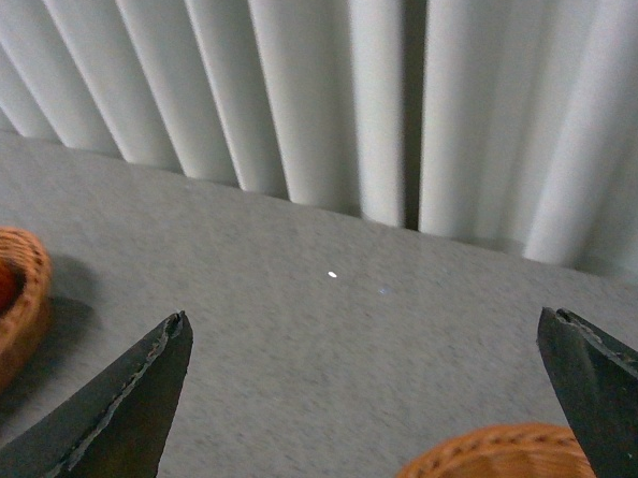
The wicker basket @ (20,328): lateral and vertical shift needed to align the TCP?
26.9 cm to the left, then 19.6 cm down
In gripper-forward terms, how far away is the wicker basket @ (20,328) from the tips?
Roughly 20.1 cm
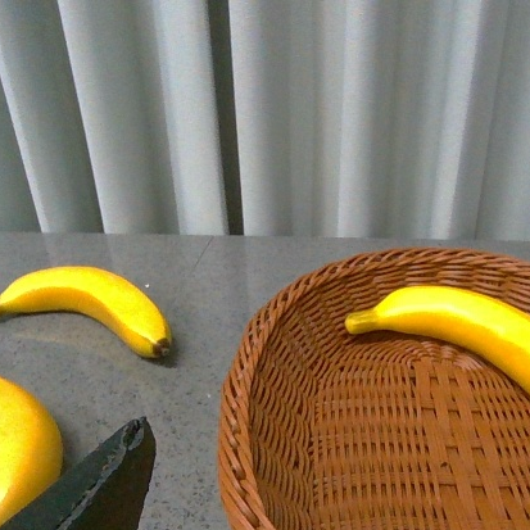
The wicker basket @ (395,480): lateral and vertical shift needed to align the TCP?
4.2 cm to the right, then 14.9 cm down
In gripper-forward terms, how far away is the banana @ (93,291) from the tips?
Roughly 30.0 cm
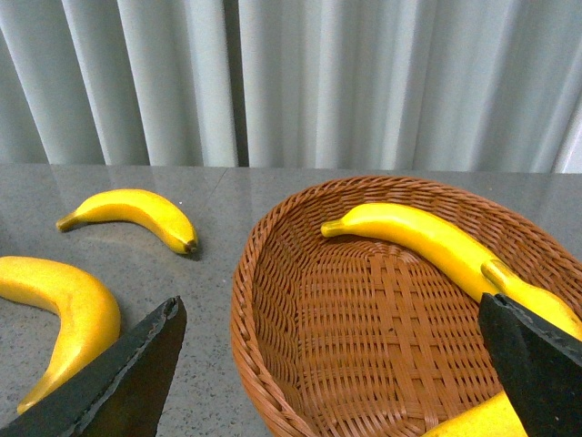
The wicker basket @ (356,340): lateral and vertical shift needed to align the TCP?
4.2 cm to the right, then 14.9 cm down
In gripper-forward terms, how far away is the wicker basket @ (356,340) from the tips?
Roughly 12.0 cm
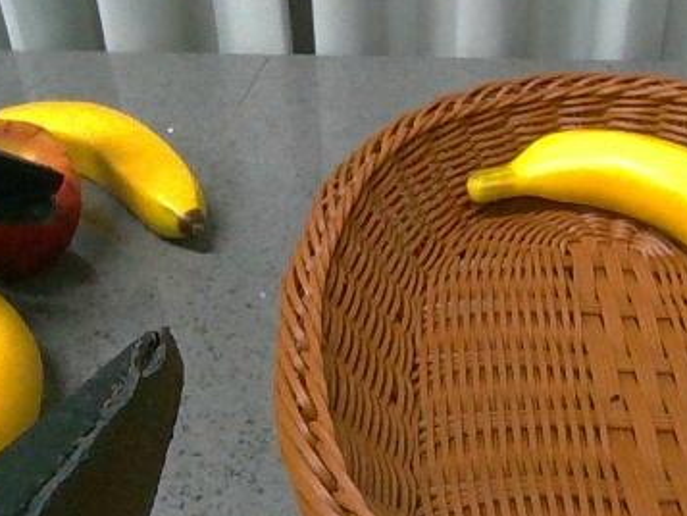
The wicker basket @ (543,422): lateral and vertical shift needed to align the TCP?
4.2 cm to the right, then 14.9 cm down
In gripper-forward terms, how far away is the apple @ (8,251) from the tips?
Roughly 20.8 cm
